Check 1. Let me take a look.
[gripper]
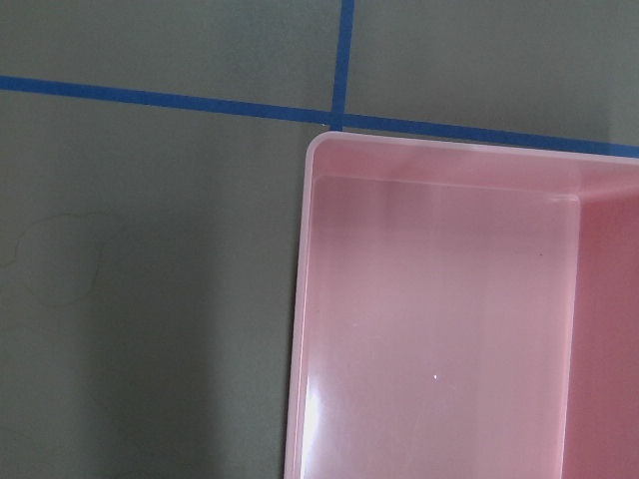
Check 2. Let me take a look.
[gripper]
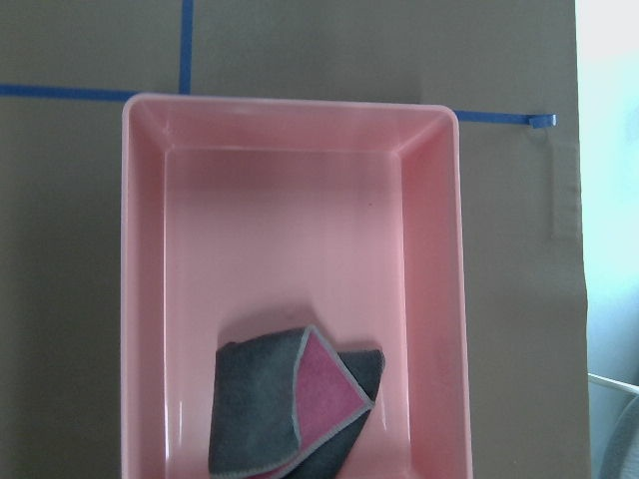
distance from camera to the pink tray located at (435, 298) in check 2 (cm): 38.3
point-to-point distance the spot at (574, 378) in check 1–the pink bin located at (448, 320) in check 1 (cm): 11.4
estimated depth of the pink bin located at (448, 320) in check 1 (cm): 36.8
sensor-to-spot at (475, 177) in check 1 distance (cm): 33.6
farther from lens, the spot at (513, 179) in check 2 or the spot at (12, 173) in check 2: spot at (513, 179) in check 2
